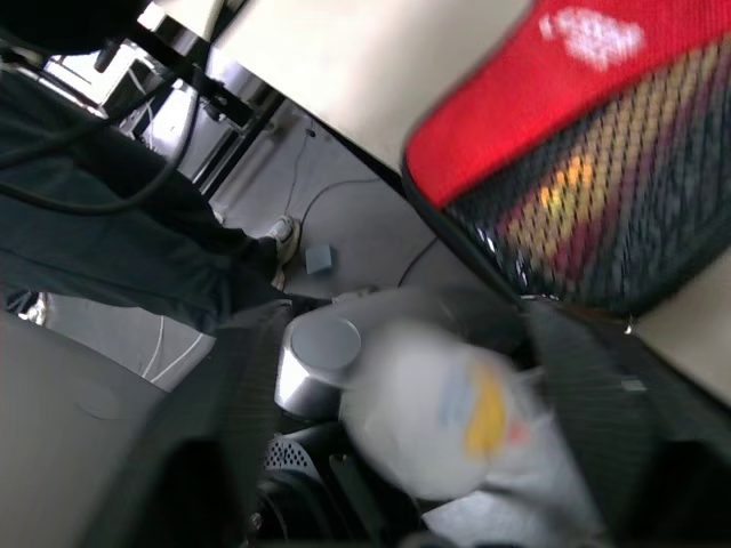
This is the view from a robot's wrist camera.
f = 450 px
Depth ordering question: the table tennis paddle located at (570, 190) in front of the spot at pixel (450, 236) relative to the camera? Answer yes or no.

Yes.

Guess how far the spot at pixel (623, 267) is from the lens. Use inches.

The camera is 5.6 in from the spot at pixel (623, 267).

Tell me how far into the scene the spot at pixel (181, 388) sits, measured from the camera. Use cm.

Its depth is about 7.0 cm.

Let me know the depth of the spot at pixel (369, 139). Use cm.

About 24.6 cm.

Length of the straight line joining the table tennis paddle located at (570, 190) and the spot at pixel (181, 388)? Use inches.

I get 5.6 in.

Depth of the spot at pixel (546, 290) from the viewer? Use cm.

Roughly 15.3 cm.

